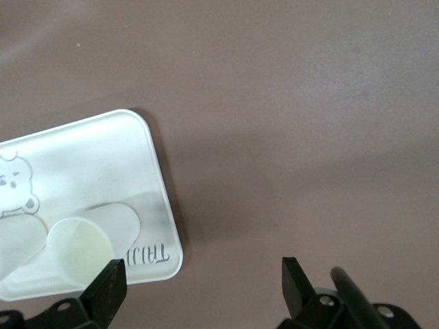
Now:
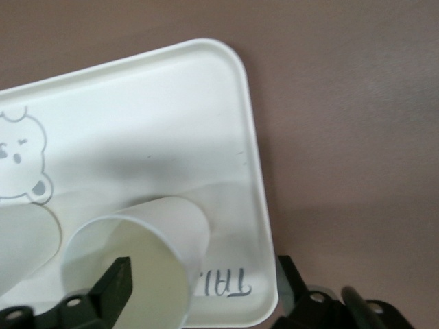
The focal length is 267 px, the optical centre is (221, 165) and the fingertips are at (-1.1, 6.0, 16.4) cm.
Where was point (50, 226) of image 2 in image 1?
[39, 228]
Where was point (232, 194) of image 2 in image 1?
[151, 198]
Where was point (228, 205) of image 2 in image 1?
[149, 205]
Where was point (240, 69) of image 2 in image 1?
[144, 125]
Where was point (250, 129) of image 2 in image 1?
[155, 160]
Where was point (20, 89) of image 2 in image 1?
[12, 141]
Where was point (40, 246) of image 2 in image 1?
[34, 241]
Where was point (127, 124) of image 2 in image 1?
[83, 159]
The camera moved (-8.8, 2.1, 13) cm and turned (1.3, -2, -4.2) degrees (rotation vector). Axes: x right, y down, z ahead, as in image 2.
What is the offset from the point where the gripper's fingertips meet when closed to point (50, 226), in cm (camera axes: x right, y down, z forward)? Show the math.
Match in image 1: (39, 228)
Lens distortion: small
Corrected for the turn = (39, 228) rotated by (-1.3, 2, 4.2) degrees = (47, 220)
Disparity in y = 220 - 226 = -6 px, too small to triangulate
Estimated depth ~ 23.2 cm
Right of the camera ~ -15.1 cm
Down from the camera ~ 5.4 cm
From the fingertips = (right, down, depth) - fingertips = (-15.1, 5.4, 23.2) - (-1.1, 6.0, 16.4) = (-14.0, -0.6, 6.8) cm
If I closed now, would that point be between the fingertips? no
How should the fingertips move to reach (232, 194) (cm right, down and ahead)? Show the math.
Match in image 1: (151, 198)
Lens distortion: small
Corrected for the turn = (151, 198) rotated by (-1.3, 2, 4.2) degrees = (158, 199)
Disparity in x = 158 - 232 = -74 px
Pixels from centre = 158 - 221 = -63 px
Depth = (focal length * move right - pixels from centre * move ahead) / disparity = (267 * (-8.8) - (-63) * 13) / (-74) = (-2349.6 - (-819)) / (-74) = -1530.6 / (-74) = 20.7 cm
Right of the camera = (x - centre x) * depth / focal length = (232 - 221) * 20.7 / 267 = 0.9 cm
Down from the camera = (y - centre y) * depth / focal length = (194 - 165) * 20.7 / 267 = 2.2 cm
From the fingertips = (right, down, depth) - fingertips = (0.9, 2.2, 20.7) - (-1.1, 6.0, 16.4) = (2.0, -3.8, 4.3) cm
If I closed now, would that point be between the fingertips? no
